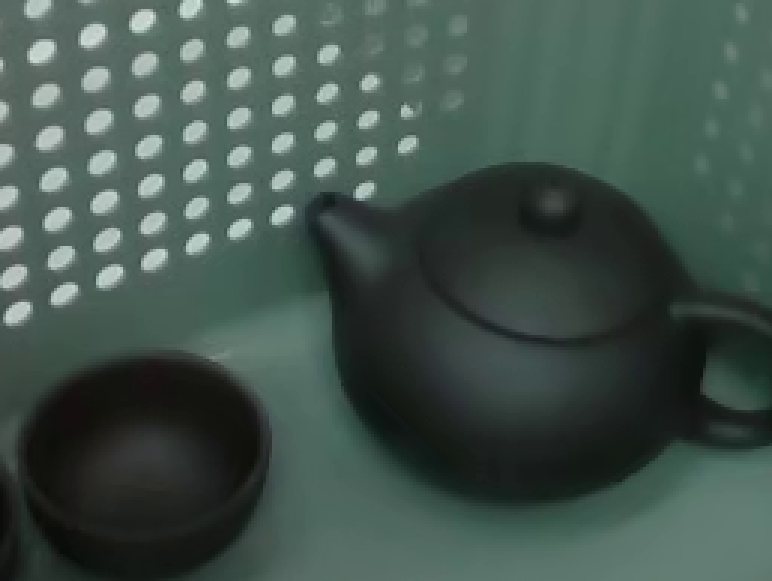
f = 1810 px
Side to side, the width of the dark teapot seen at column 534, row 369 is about 9 centimeters.
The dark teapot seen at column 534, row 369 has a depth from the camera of 36 centimeters.
